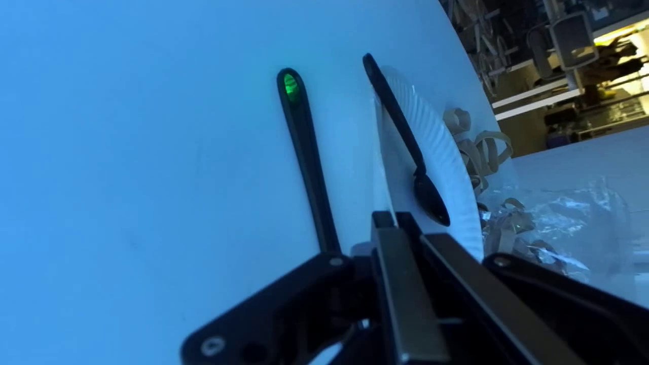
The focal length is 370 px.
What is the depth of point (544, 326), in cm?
8.3
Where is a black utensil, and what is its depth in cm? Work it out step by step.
Position in the image: (427, 194)
Opposite edges: (364, 55), (440, 223)
Apparent size = √((440 - 364)² + (223 - 55)²) = 184 px
Real size ≈ 13.2 cm
Depth = focal length × real size / apparent size = 370 × 13.2 / 184 = 26.5 cm
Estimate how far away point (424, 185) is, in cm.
26.6
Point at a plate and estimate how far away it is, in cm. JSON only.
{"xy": [444, 166], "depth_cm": 26.8}
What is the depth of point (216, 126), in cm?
16.3
